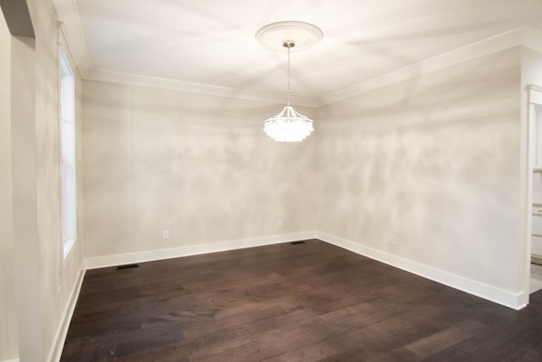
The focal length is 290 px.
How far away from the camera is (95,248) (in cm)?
379

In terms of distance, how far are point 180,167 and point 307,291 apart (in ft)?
8.22

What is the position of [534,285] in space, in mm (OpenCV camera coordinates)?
(2973, 1174, 3240)

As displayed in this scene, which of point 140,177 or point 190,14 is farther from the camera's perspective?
point 140,177

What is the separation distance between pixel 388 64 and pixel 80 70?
12.2 ft

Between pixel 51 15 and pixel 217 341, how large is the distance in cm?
270

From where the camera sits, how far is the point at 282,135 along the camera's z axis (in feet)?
9.04

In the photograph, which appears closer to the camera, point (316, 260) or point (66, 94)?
point (66, 94)

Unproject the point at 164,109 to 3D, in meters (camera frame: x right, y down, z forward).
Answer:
(-1.54, -1.03, 4.16)

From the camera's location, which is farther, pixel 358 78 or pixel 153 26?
pixel 358 78

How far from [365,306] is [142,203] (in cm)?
312

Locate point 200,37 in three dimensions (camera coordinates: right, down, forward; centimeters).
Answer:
(-67, -136, 272)

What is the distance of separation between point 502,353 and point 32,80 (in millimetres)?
3524

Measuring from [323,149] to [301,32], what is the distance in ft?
9.36

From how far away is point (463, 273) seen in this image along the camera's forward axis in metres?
3.12

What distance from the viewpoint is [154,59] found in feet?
10.8

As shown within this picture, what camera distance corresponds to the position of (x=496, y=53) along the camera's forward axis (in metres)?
2.82

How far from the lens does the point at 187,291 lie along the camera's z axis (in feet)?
10.3

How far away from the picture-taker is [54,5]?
7.04 feet

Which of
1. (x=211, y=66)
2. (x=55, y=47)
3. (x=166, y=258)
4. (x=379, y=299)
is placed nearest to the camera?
(x=55, y=47)

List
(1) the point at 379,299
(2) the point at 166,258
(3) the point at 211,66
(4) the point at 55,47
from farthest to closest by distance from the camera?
1. (2) the point at 166,258
2. (3) the point at 211,66
3. (1) the point at 379,299
4. (4) the point at 55,47

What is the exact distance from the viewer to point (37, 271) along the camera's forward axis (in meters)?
1.64

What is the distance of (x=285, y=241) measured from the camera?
5.15m
